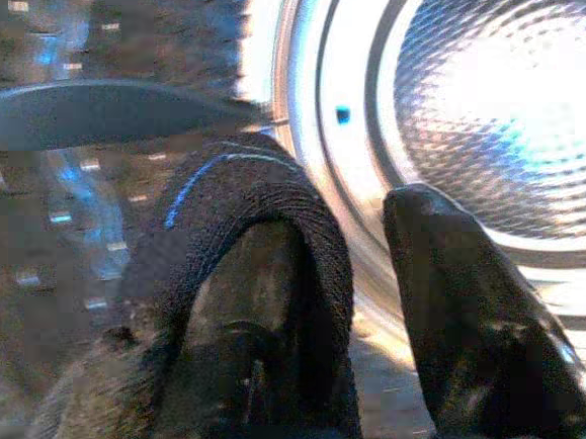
1. Tell me how far it is between the dark garment @ <254, 204> and the point at <141, 345>. Measure in inches.
approx. 1.1 in
2. Find the distance between the dark garment @ <254, 204> and the camera. Measure in inches.
approx. 2.9 in
3. What's the as-the-crow-flies distance from the point at <429, 201> to the point at <319, 94>? Measure in inches.
approx. 15.6 in
